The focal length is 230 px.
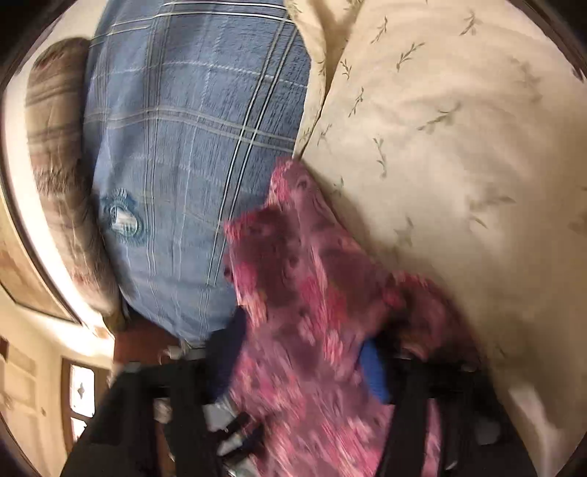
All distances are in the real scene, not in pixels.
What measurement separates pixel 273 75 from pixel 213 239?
0.929 ft

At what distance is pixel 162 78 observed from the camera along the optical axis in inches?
7.66

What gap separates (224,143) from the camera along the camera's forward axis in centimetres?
26.8

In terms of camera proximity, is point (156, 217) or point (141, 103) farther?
point (156, 217)

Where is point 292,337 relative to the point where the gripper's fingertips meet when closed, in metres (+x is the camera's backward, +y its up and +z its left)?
(0.006, -0.014, 0.003)

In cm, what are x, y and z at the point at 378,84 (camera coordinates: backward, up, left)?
(-9.9, 9.5, -4.9)

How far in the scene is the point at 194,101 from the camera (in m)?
0.227

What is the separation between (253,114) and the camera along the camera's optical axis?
23.8 centimetres

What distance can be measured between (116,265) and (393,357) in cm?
67.5

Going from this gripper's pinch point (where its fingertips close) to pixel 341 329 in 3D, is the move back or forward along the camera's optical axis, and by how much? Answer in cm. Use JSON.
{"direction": "back", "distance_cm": 3.8}

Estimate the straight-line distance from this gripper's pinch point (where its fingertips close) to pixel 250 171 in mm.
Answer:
227

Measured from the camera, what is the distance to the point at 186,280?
1.536 feet

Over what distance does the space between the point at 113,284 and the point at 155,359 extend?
338mm

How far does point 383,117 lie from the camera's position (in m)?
0.100

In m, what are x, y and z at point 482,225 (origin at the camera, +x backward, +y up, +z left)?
(-0.055, 0.008, -0.062)

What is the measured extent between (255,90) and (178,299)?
20.26 inches

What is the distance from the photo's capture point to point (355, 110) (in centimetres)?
12.3

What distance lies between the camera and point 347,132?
13.3 cm

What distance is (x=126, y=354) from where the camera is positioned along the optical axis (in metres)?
0.641

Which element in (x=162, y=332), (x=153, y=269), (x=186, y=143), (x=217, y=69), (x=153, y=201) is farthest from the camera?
(x=162, y=332)

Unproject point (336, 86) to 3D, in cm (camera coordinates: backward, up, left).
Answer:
(-14.3, 13.0, -3.3)

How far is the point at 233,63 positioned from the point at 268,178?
16.5 cm

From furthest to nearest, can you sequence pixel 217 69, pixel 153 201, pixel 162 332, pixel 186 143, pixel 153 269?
pixel 162 332 > pixel 153 269 > pixel 153 201 > pixel 186 143 > pixel 217 69

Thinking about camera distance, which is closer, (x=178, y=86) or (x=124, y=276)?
(x=178, y=86)

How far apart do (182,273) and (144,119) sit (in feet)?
1.081

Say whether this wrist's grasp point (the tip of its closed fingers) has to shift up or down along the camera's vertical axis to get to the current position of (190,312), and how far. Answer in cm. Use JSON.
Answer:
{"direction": "down", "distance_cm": 13.6}

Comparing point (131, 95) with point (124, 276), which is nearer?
point (131, 95)
